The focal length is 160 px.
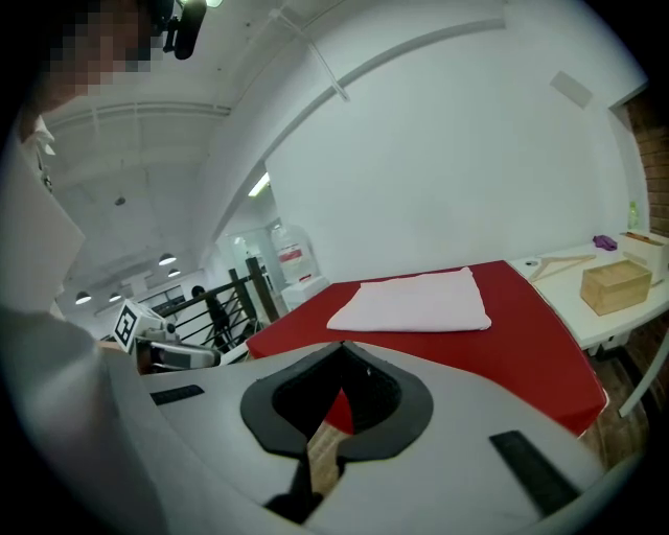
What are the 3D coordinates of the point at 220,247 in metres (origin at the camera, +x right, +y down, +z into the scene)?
(-3.318, -0.507, 3.715)

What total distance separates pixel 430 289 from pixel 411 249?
343 mm

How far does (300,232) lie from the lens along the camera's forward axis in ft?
4.076

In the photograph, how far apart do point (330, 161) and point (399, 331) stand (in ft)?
3.668

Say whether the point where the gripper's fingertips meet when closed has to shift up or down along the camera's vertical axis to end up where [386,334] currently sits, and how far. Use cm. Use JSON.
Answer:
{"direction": "down", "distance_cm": 16.1}

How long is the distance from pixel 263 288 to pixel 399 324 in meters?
2.399

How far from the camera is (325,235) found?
4.003 feet

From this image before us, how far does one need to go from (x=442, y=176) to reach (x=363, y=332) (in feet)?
2.759

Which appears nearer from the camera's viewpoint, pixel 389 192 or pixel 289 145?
pixel 389 192

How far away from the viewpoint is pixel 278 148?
1.235 m

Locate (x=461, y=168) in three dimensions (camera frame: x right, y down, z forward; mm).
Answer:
(603, -486, 607)

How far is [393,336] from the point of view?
1.436ft

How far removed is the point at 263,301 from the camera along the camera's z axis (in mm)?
2405

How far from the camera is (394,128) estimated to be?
710 mm

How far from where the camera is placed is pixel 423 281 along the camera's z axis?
71.6 centimetres

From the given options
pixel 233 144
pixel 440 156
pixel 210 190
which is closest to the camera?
pixel 440 156

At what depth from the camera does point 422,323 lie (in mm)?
433

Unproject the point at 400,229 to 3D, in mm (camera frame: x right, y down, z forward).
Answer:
(351, -214, 889)

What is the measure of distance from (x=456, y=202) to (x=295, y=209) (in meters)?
1.201

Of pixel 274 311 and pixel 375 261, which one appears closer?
pixel 375 261

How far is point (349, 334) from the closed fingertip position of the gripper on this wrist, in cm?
45.9

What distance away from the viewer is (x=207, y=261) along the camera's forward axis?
432.1 cm

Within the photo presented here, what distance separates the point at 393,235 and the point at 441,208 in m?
0.313

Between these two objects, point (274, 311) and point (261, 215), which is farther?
point (261, 215)

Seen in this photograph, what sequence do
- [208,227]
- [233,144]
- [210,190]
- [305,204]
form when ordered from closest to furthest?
[305,204] < [233,144] < [210,190] < [208,227]

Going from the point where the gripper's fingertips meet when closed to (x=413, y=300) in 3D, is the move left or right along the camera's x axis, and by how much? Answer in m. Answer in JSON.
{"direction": "right", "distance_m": 0.290}

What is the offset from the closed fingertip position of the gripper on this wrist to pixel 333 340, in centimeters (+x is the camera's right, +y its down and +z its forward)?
(-1.8, 20.8, 41.7)
